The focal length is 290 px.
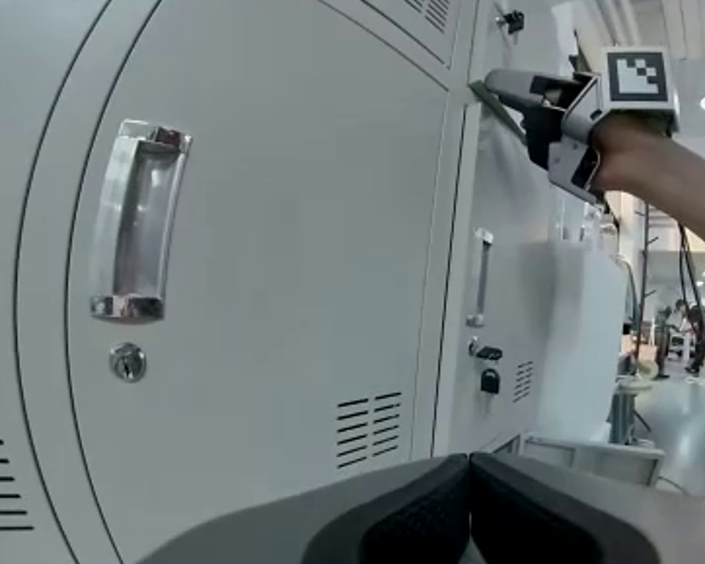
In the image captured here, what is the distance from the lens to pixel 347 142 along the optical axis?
0.230 metres

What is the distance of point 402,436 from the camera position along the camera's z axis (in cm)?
26.3

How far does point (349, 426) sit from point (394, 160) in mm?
232

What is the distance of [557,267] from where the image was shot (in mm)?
442

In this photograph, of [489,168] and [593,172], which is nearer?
[593,172]

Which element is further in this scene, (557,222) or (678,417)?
(678,417)

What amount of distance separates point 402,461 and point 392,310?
0.513ft

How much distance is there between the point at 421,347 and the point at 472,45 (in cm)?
38.1

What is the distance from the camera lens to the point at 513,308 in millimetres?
348

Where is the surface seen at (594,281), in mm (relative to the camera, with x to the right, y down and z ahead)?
(466, -14, 446)

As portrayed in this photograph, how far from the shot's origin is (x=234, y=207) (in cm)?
19.1

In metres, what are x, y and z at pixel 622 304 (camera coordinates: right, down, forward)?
(0.759, 0.048, 0.605)

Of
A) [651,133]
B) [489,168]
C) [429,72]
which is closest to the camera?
[651,133]

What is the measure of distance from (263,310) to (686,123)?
6.765m

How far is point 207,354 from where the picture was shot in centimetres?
18.3

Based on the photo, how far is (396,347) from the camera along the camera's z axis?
0.854 ft

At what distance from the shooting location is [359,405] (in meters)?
0.240

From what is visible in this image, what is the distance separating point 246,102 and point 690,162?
1.138ft

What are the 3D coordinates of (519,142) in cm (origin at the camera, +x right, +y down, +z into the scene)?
(22.2, -20.9, 35.8)

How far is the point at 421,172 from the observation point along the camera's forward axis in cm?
27.1

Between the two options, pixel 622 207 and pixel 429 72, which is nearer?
pixel 429 72

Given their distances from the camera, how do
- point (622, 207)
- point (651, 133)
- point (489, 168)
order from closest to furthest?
point (651, 133)
point (489, 168)
point (622, 207)

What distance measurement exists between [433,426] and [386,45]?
1.263 ft
